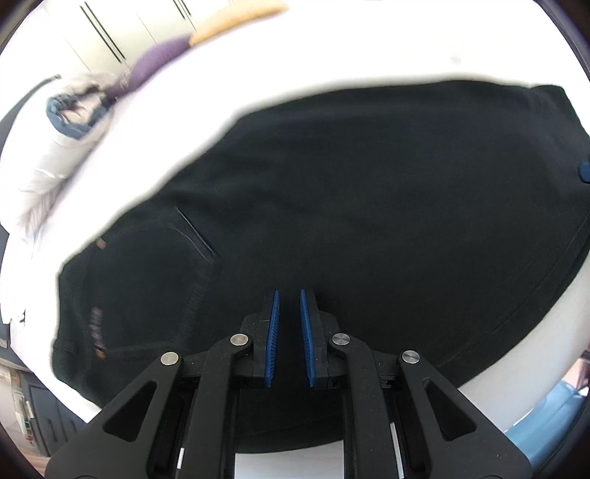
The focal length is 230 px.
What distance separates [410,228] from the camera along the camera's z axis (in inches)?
5.37

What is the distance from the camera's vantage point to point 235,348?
3.16 inches

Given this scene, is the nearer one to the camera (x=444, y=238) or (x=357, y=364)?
(x=357, y=364)

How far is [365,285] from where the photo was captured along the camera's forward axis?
0.438 feet

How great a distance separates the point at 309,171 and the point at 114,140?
0.655 meters

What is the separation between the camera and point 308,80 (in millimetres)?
291

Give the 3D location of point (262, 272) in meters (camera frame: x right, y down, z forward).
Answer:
(-0.020, 0.020, 0.150)

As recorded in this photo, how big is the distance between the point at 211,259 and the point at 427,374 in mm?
154

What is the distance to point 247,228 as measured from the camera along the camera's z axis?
0.539 feet

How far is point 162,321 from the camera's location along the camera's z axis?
0.157 m

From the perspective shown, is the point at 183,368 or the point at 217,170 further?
the point at 217,170

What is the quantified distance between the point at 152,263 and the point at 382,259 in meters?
0.189

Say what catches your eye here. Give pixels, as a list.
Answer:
- purple cushion (159, 59)
- white bed (368, 48)

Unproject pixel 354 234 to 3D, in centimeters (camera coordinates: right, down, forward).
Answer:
(4.1, -0.5, 14.5)

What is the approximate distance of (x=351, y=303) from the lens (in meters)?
0.131

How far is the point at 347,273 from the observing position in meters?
0.139

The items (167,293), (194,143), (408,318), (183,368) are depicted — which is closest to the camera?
(183,368)

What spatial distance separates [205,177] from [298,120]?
10.2 centimetres
